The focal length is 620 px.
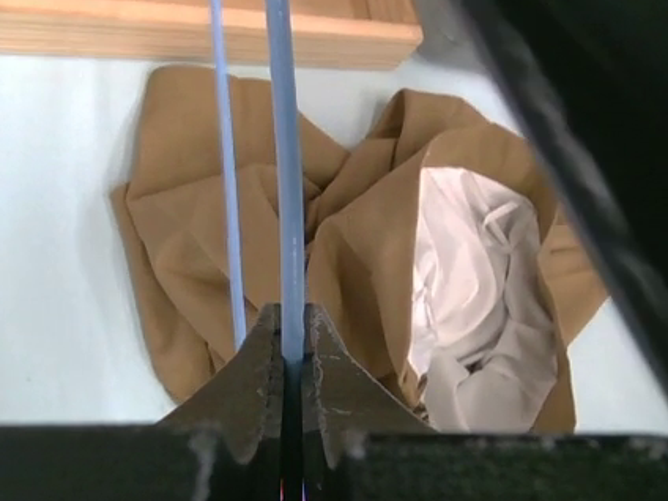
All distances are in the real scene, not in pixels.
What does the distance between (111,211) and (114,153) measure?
1.73 inches

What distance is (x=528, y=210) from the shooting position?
49.8 cm

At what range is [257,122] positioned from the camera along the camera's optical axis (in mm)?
468

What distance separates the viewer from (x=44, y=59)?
1.404 feet

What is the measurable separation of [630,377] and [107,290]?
0.47 metres

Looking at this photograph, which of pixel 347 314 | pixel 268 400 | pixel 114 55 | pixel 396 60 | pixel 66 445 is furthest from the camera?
pixel 396 60

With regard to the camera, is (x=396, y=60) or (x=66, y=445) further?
(x=396, y=60)

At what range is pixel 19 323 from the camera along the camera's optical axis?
0.38 m

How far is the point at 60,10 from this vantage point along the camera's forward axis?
1.273ft

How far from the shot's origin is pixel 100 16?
0.40 meters

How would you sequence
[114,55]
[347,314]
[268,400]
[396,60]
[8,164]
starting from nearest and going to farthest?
[268,400] → [347,314] → [8,164] → [114,55] → [396,60]

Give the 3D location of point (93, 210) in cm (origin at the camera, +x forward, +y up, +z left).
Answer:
(41.6, 2.8, 16.6)

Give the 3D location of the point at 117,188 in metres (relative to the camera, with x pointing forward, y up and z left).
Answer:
(0.418, 0.043, 0.150)

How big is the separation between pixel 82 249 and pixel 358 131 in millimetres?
245

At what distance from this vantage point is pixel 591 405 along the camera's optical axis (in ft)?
1.82

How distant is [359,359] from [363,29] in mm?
275

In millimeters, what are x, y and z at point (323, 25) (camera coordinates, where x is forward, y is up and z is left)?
(474, 174, 8)

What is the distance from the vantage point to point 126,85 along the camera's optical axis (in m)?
0.45

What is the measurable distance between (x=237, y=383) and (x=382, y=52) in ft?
1.54

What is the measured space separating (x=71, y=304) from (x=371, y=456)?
40.1cm

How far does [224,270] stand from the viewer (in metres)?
0.37

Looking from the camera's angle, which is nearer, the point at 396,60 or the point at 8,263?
the point at 8,263

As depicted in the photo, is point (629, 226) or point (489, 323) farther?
point (489, 323)
